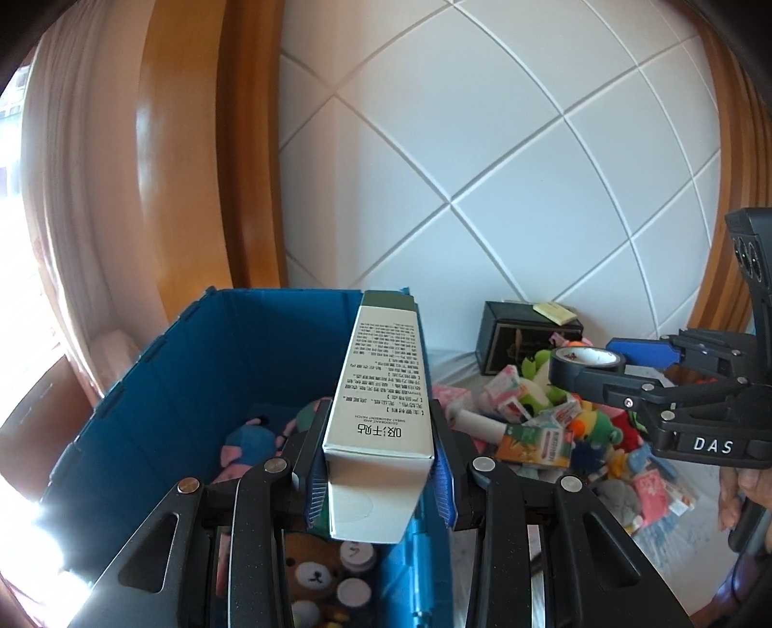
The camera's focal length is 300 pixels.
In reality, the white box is 0.035 m wide.
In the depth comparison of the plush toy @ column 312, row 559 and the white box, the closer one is the white box.
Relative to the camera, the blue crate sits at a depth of 0.603 m.
